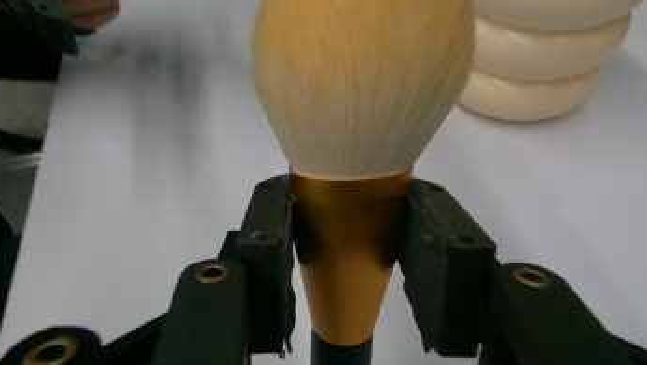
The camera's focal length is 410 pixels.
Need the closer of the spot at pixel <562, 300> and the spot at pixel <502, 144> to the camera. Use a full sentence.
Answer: Looking at the spot at pixel <562, 300> and the spot at pixel <502, 144>, the camera sits closer to the spot at pixel <562, 300>.
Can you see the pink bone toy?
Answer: No
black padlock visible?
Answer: No
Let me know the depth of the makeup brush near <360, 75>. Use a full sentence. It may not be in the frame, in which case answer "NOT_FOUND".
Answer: In this image, the depth of the makeup brush near <360, 75> is roughly 7.2 cm.
